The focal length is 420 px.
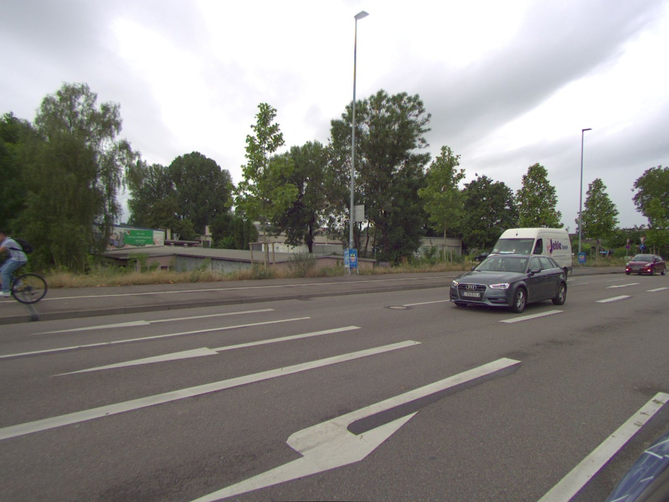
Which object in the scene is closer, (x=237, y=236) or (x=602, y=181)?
(x=602, y=181)

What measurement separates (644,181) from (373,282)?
66.3 metres

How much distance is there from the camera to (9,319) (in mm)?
8040

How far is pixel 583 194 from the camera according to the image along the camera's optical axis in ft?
126

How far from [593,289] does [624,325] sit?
9.27 m

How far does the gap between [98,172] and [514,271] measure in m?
35.5

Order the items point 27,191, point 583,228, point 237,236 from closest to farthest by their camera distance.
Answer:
point 27,191, point 583,228, point 237,236

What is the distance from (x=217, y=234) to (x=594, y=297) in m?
69.3

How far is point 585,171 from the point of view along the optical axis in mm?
38386

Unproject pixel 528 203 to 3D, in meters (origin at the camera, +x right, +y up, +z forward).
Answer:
(16.10, 3.81, 34.78)

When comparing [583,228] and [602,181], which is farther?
[602,181]

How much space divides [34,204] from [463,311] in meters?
35.5

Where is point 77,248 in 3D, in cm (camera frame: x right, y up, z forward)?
(-2122, 20, 3381)

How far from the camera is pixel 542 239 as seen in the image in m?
18.9

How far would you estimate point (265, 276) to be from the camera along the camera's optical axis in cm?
1687

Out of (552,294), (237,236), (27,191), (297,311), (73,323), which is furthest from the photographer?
(237,236)

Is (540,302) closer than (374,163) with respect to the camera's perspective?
Yes

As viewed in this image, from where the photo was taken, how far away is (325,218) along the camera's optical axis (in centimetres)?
4129

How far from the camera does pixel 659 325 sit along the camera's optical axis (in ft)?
27.7

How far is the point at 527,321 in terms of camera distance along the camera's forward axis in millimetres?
8645

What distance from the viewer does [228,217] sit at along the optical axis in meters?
77.3

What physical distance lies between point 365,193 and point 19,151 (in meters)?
31.9

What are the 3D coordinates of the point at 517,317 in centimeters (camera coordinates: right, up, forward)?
(405, -141, 931)
